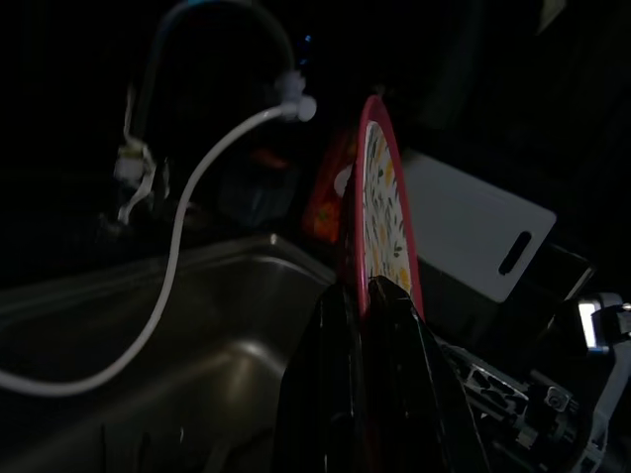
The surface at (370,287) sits 10 cm from the camera.
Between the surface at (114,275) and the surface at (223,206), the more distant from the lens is the surface at (223,206).
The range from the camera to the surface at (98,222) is 48 cm.
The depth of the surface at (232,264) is 60 cm.
